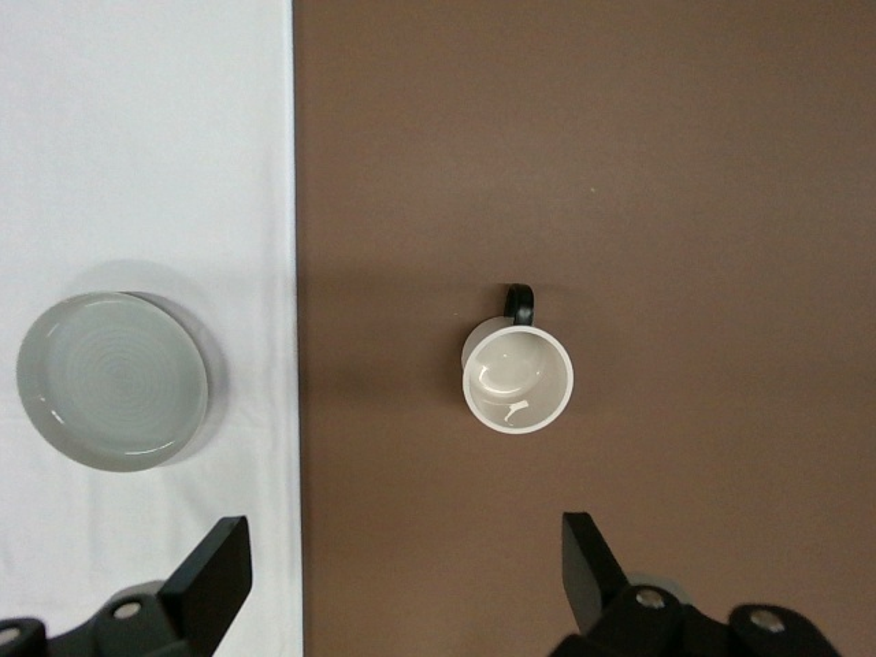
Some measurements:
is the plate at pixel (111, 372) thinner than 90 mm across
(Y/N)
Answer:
N.
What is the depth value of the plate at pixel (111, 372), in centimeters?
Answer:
Approx. 53.5 cm.
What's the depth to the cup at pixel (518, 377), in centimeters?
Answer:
Approx. 53.8 cm.
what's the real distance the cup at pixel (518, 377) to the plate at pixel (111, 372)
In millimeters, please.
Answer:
Approx. 413 mm.
